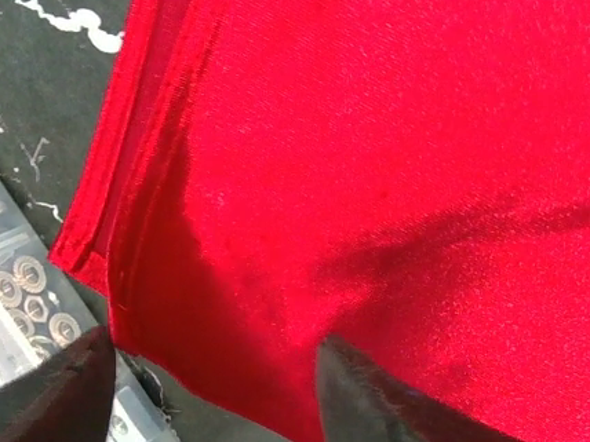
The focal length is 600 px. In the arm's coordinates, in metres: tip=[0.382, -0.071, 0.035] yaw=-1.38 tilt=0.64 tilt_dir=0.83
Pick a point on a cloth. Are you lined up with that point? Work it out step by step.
Cloth: at (455, 154)
Going straight down, the gripper lands at: (241, 313)
Error right in the picture ≈ 0.049 m
Error up in the picture ≈ 0.048 m
Picture right, in the arm's axes = (cos(yaw), sin(yaw)) = (cos(-1.38), sin(-1.38)) = (0.190, -0.982)
Picture up, in the arm's axes = (-sin(yaw), cos(yaw)) = (0.982, 0.190)
Move = error right × picture right + error up × picture up = 0.049 × (0.190, -0.982) + 0.048 × (0.982, 0.190) = (0.056, -0.039) m
New position = tip + move = (0.382, -0.071) + (0.056, -0.039) = (0.438, -0.110) m
Distance to move = √(0.056² + (-0.039)²) = 0.068 m
Lined up (within 0.02 m)? 0.068 ≥ 0.02, so no
